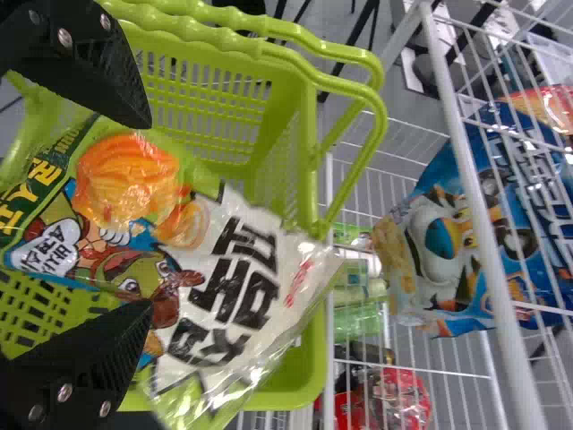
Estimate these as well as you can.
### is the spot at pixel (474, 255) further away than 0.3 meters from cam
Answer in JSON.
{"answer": true}

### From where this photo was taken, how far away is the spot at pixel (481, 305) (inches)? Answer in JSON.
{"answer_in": 15.4}

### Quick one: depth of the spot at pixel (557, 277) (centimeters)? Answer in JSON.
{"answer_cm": 34.1}

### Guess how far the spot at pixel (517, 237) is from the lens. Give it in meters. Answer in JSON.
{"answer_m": 0.370}

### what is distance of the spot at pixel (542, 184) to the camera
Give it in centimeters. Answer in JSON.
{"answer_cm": 37.4}

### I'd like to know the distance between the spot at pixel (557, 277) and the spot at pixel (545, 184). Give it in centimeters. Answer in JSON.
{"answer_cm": 10.0}

